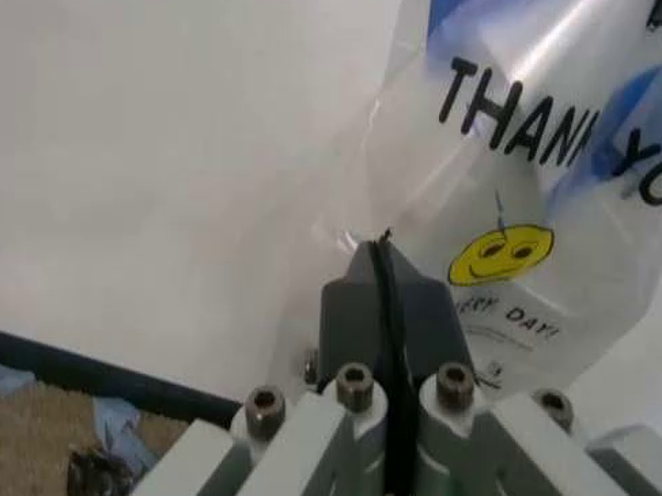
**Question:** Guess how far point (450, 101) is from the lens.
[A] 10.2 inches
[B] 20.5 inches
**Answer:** [A]

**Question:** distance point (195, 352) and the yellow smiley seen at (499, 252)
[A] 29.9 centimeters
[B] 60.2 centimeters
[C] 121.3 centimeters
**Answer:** [A]

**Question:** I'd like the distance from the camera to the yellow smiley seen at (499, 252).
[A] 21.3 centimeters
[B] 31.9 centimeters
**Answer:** [B]

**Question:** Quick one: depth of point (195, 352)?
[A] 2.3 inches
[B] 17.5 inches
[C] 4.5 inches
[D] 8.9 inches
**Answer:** [B]

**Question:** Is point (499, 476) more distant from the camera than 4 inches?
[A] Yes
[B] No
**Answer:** [B]

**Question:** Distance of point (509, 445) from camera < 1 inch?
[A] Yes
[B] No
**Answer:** [B]

